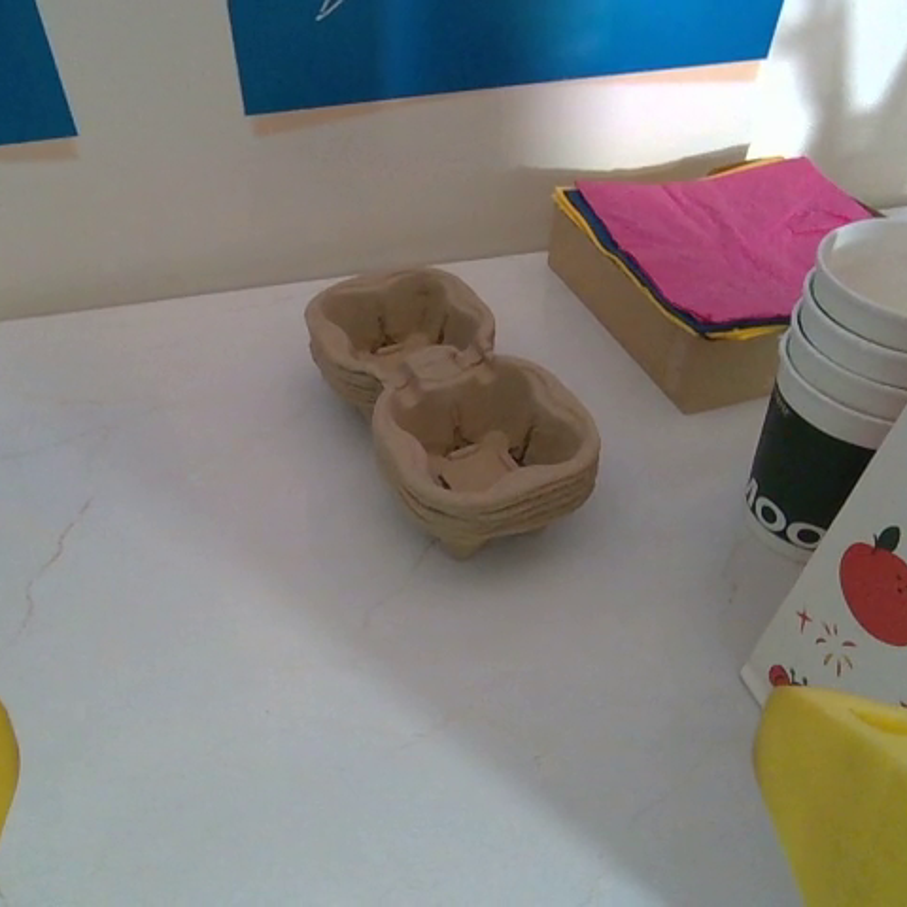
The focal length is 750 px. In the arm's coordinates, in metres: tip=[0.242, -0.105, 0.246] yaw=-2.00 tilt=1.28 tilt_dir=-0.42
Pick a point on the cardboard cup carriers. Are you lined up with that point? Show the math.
Cardboard cup carriers: at (454, 405)
Where the gripper would land if lowered vertically: below the image
Error right in the image ≈ 0.039 m
Error up in the image ≈ 0.278 m
Image right, in the arm's axes = (cos(yaw), sin(yaw)) = (cos(-2.00), sin(-2.00)) = (-0.416, -0.909)
Image up, in the arm's axes = (-sin(yaw), cos(yaw)) = (0.909, -0.416)
Move = error right × image right + error up × image up = 0.039 × (-0.416, -0.909) + 0.278 × (0.909, -0.416) = (0.236, -0.151) m
New position = tip + move = (0.242, -0.105) + (0.236, -0.151) = (0.478, -0.256) m
Length of the move = √(0.236² + (-0.151)²) = 0.280 m
Lined up (within 0.02 m)? 0.280 ≥ 0.02, so no
